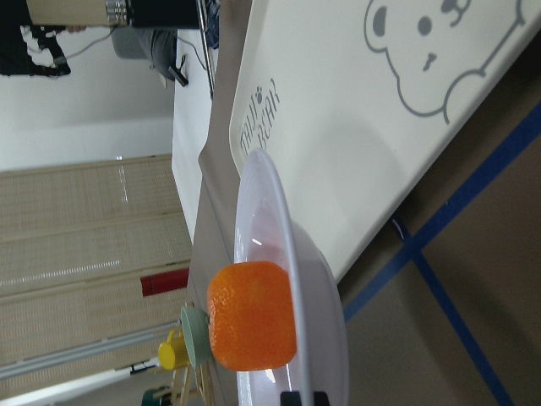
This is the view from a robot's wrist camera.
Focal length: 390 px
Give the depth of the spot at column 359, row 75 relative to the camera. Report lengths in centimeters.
It's roughly 26.9 centimeters from the lens.

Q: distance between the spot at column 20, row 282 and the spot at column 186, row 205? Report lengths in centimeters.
The distance is about 93.9 centimeters.

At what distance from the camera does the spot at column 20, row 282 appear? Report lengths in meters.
Close to 1.802 meters.

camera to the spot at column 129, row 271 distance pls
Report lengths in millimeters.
Looks like 1958 millimeters.

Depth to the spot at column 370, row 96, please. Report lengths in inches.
10.3 inches, roughly.

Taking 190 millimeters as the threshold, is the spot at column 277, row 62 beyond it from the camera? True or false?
true

